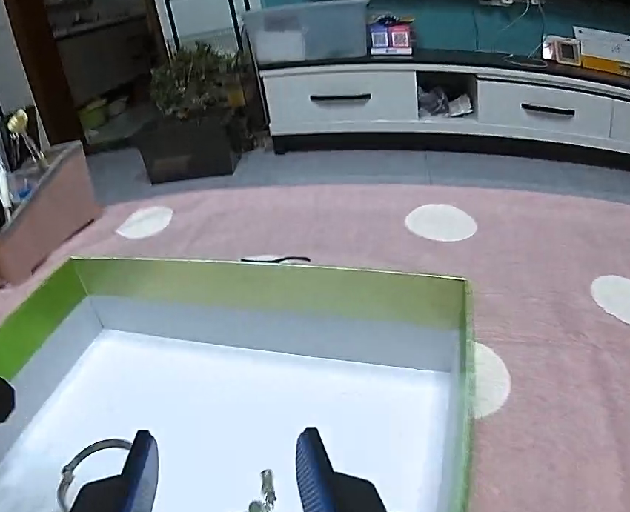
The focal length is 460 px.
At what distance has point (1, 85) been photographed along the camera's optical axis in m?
2.149

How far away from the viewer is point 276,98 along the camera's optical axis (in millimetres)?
1747

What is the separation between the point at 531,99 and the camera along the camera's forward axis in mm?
1570

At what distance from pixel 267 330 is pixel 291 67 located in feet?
5.183

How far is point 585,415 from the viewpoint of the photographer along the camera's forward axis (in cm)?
23.7

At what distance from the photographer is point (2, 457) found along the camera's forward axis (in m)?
0.227

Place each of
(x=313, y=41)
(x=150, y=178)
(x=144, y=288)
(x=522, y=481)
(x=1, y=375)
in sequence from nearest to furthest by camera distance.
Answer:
(x=522, y=481) → (x=1, y=375) → (x=144, y=288) → (x=313, y=41) → (x=150, y=178)

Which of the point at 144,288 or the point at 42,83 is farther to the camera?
the point at 42,83

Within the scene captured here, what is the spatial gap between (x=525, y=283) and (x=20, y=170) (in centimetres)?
57.1

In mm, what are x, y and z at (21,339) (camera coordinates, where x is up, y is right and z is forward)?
(-51, -193, 255)

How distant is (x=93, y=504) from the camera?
2.85 inches

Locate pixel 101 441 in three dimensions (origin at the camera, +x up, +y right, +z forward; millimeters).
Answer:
(-113, -130, 242)

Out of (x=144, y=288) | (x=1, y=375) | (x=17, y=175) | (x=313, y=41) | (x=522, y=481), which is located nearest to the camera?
(x=522, y=481)

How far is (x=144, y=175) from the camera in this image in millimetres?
1935

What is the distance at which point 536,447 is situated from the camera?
22.4cm

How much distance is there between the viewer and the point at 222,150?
1737 mm

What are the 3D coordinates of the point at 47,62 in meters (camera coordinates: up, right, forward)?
(1.229, -1.501, 2.211)

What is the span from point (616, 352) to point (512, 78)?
157.3 cm

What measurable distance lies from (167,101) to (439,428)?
194.1 cm

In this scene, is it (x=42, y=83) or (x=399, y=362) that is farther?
(x=42, y=83)

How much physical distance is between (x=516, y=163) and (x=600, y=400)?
165.1 cm

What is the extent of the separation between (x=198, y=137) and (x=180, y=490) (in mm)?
1650

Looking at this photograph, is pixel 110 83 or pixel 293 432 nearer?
pixel 293 432
